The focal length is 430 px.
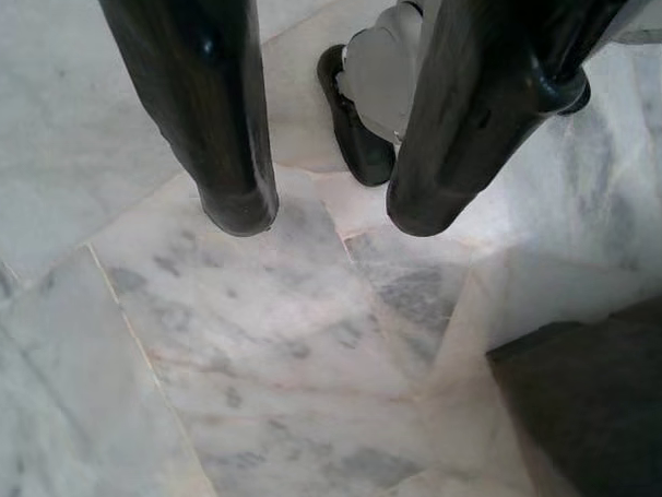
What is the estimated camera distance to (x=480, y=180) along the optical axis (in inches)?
3.02

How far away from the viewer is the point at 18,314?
58.5 centimetres

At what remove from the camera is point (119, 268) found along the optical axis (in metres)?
0.59

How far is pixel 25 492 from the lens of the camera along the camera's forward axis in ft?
1.96

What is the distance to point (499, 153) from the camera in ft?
0.22

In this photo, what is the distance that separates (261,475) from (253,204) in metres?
0.63

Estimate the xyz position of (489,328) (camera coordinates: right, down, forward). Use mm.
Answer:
(232, 117, 629)

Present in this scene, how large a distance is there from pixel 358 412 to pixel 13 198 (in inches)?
21.96

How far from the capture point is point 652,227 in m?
0.64

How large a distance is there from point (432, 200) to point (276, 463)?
62.7cm

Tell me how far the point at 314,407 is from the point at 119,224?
0.37 m

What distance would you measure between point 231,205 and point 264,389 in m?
0.57

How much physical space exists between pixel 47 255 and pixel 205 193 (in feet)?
2.03

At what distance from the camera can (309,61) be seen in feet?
1.92

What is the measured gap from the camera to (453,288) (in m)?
0.62

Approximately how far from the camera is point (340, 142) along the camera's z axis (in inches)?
23.00

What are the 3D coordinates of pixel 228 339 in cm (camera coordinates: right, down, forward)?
(-14.3, 12.7, 60.7)

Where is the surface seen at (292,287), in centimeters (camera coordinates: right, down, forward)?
(-5.4, 5.5, 60.9)
